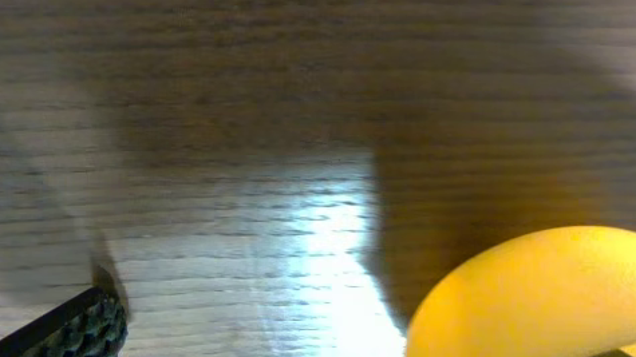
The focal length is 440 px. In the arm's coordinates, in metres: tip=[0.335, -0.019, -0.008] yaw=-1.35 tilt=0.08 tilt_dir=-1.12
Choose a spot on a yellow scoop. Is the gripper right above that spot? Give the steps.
Yellow scoop: at (575, 293)
Spot straight below the gripper: (297, 300)
Gap right in the image ≈ 0.044 m
Gap up in the image ≈ 0.022 m
Image right, in the arm's axes = (cos(yaw), sin(yaw)) = (cos(-1.35), sin(-1.35)) = (0.219, -0.976)
Image up, in the arm's axes = (-sin(yaw), cos(yaw)) = (0.976, 0.219)
Move = gap right × image right + gap up × image up = 0.044 × (0.219, -0.976) + 0.022 × (0.976, 0.219) = (0.031, -0.038) m
New position = tip + move = (0.335, -0.019) + (0.031, -0.038) = (0.366, -0.057) m
Length of the move = √(0.031² + (-0.038)²) = 0.049 m
Lined up (within 0.02 m)? 0.049 ≥ 0.02, so no
